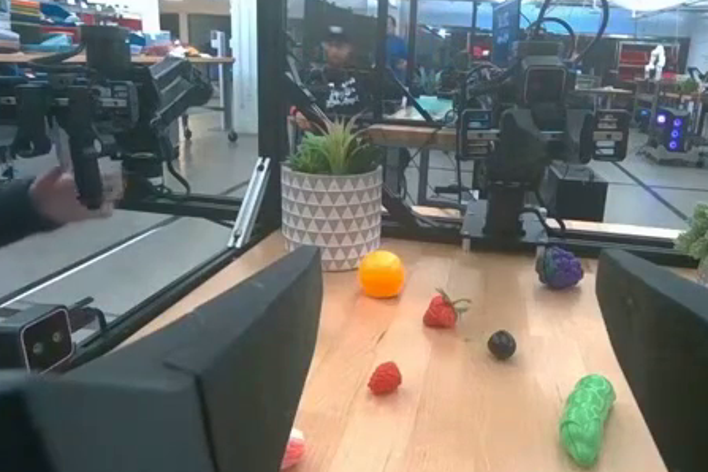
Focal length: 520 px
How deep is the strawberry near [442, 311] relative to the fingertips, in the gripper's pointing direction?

About 35.2 cm along the axis.

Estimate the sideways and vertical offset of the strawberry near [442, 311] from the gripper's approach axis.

Shift 1.7 cm right and 23.8 cm down.

